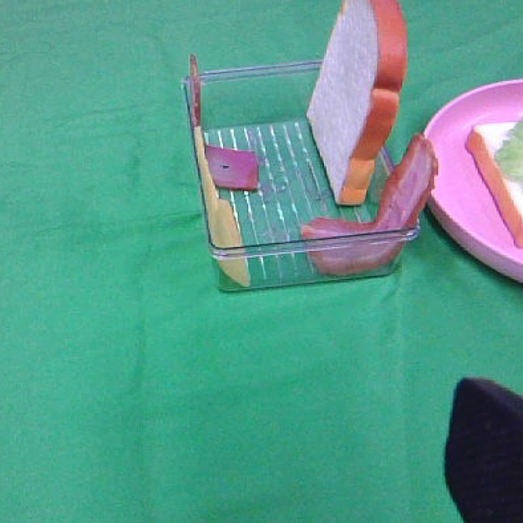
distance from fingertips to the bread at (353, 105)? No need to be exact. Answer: 37 cm.
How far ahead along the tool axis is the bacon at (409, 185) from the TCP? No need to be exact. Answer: 30 cm.
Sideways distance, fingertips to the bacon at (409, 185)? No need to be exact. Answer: Right: 15 cm.
